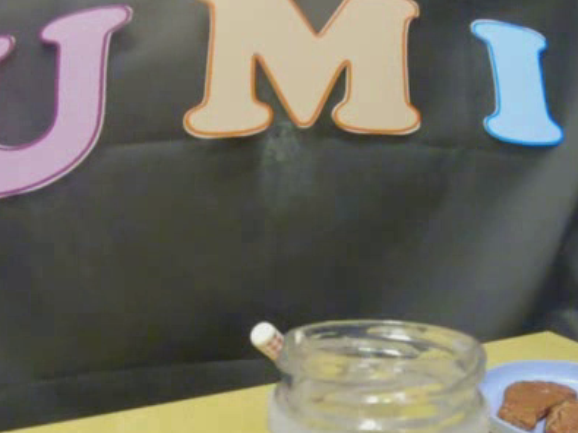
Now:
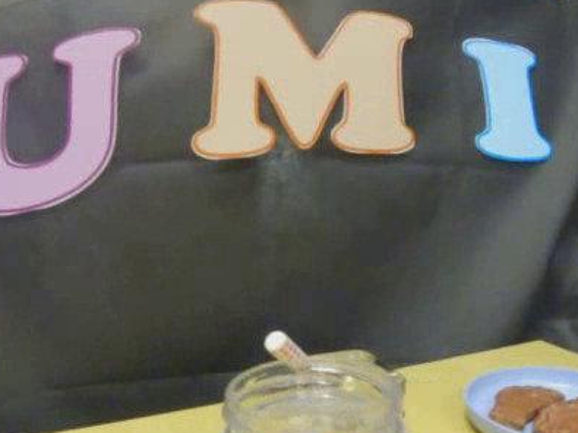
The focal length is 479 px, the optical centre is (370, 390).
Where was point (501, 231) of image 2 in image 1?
[509, 218]
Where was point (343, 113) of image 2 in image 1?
[344, 91]
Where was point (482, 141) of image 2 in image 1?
[490, 123]
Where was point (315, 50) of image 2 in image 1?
[316, 27]
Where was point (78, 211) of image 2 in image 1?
[64, 194]
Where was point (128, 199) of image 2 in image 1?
[116, 181]
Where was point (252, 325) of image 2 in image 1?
[244, 312]
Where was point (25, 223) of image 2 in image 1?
[10, 207]
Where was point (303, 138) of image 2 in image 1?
[302, 117]
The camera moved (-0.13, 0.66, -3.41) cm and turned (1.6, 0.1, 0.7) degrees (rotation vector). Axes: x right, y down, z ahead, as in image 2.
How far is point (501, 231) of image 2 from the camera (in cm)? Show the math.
In image 1: (509, 218)
Lens distortion: too large to triangulate
Depth: about 72.8 cm
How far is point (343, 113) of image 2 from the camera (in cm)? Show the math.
In image 1: (344, 91)
Lens distortion: too large to triangulate
Depth: about 54.3 cm
